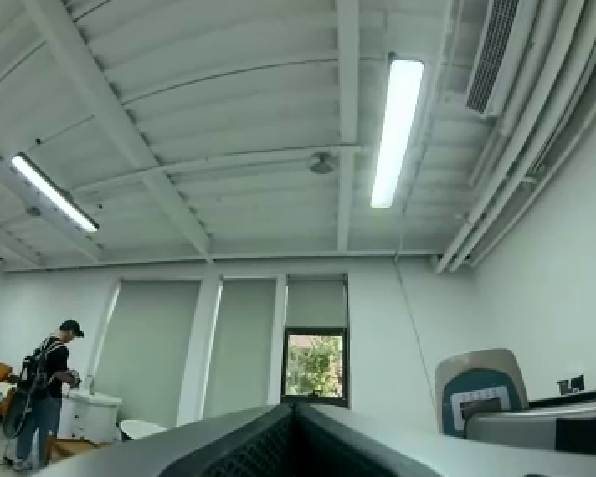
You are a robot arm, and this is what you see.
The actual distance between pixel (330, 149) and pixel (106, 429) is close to 4.002 metres.
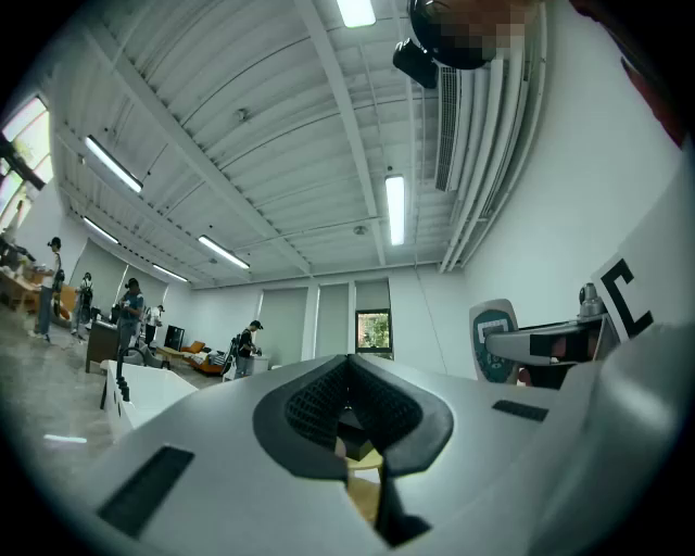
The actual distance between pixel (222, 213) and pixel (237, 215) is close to 0.293 metres.
